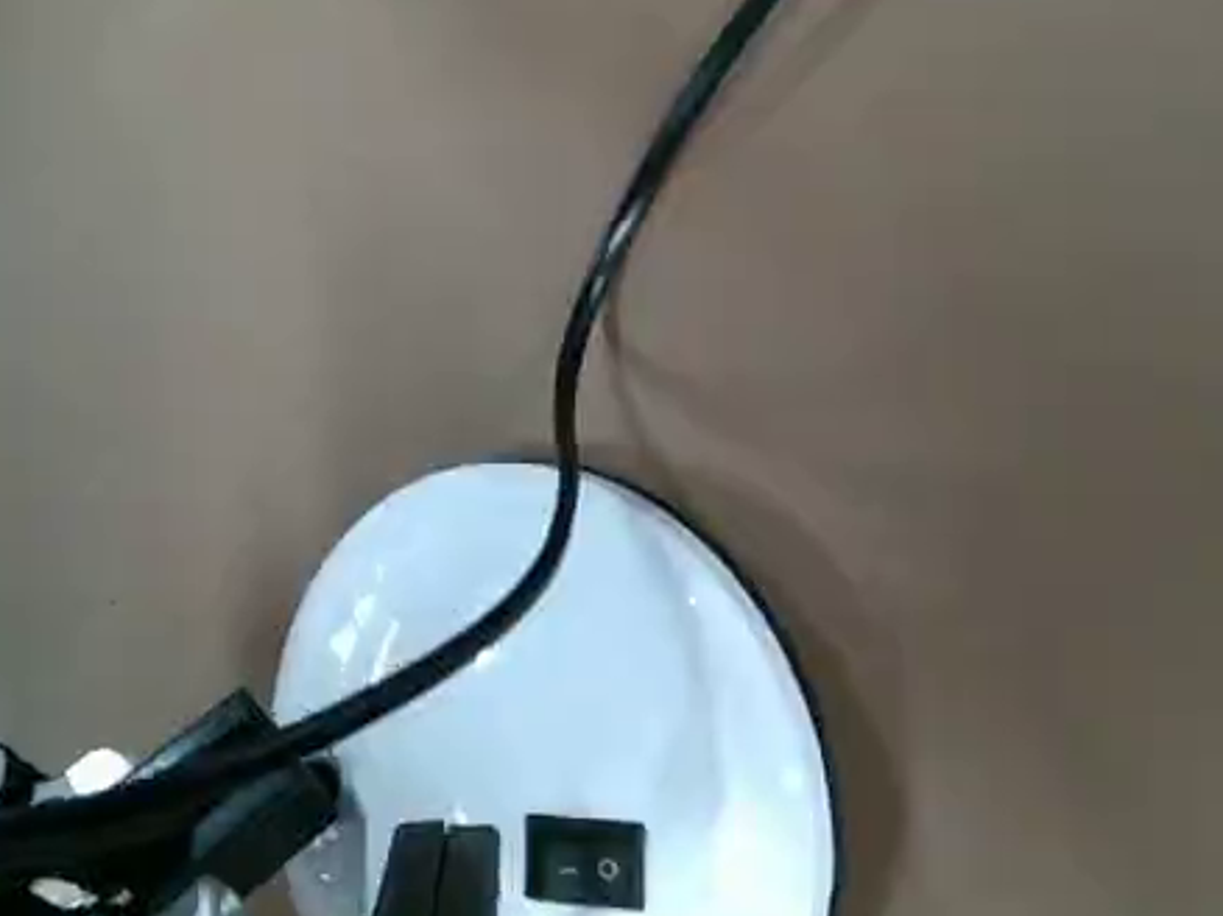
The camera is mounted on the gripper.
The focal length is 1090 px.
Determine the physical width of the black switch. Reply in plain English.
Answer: About 17 mm, judging by the image.
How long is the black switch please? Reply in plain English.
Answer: About 25 mm.
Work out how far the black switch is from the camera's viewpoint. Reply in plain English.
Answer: 214 mm or so.
